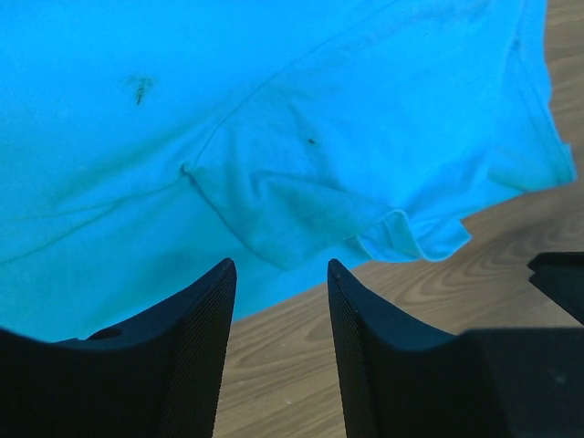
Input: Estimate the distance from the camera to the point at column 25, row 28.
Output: The range from the camera to the point at column 25, row 28 is 12.8 centimeters.
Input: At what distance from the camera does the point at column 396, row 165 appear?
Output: Looking through the camera, the point at column 396, row 165 is about 20.1 centimeters away.
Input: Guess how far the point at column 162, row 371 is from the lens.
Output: The estimated depth of the point at column 162, row 371 from the camera is 7.2 centimeters.
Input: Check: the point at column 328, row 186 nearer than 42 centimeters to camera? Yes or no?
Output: yes
